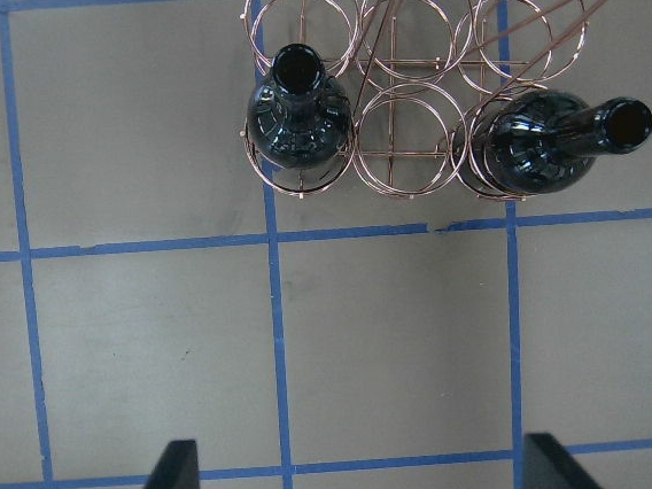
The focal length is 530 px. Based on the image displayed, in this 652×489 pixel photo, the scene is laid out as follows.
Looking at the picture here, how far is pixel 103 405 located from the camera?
1.754ft

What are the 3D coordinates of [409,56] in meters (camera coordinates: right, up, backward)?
(0.081, 0.182, -0.517)

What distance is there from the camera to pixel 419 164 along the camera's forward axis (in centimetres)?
52.6

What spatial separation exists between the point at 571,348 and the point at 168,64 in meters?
0.491

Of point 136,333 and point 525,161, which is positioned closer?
point 525,161

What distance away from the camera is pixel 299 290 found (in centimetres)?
53.1

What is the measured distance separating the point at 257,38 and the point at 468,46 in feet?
0.673

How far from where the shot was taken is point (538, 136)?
348 millimetres

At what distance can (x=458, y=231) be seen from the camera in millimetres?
531

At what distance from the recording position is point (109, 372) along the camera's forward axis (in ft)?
1.747

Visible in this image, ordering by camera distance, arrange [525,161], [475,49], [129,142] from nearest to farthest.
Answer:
[525,161] < [475,49] < [129,142]

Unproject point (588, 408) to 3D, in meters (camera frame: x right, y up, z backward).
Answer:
(0.270, -0.169, -0.546)

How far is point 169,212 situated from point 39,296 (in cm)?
15.5

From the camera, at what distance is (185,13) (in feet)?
1.672

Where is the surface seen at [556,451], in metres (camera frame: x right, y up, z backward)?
(0.057, -0.051, -0.131)

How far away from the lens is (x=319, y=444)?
21.36 inches

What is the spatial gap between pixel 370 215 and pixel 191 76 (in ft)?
0.723

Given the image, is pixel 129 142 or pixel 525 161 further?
pixel 129 142

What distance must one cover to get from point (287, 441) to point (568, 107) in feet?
1.319

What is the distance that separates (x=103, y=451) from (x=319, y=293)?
0.902 ft

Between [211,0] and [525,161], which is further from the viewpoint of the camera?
[211,0]

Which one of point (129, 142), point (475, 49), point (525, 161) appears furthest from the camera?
point (129, 142)

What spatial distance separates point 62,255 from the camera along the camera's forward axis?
0.523 meters
